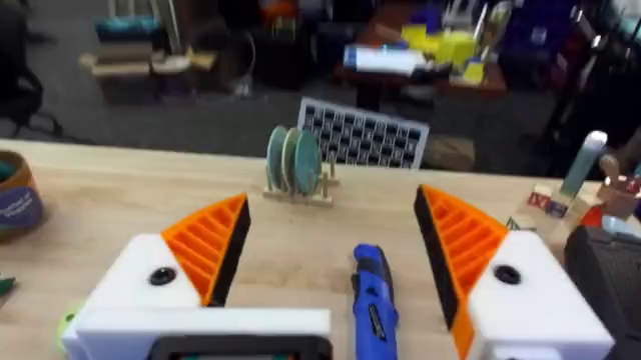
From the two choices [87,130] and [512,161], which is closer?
[512,161]

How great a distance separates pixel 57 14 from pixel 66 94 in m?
2.436

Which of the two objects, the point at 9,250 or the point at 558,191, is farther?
the point at 558,191

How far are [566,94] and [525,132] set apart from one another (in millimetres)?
456

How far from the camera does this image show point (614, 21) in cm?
174.9

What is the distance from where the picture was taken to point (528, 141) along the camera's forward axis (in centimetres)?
269.8

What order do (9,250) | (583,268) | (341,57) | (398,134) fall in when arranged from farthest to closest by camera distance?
(341,57) > (398,134) > (9,250) > (583,268)

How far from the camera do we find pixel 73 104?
10.460 feet

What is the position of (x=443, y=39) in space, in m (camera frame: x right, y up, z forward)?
(0.507, 0.582, 1.572)

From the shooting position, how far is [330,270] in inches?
21.20

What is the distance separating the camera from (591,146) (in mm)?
624

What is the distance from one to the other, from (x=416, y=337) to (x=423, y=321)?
2.6 cm

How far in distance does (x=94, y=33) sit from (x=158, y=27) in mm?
2028

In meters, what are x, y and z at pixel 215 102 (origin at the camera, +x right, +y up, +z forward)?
(-0.983, 0.650, 3.295)

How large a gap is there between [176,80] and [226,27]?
1007mm

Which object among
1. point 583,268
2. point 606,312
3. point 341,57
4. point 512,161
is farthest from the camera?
point 341,57

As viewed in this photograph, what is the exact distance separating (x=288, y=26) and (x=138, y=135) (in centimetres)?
158.8

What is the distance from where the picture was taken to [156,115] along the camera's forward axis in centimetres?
307.1

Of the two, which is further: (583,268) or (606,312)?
(583,268)

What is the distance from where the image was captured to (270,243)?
1.907 feet

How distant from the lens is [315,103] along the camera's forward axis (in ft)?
5.936

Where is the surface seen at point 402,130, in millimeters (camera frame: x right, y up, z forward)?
(345, 198, 1641)

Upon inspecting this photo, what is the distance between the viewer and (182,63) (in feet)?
10.963
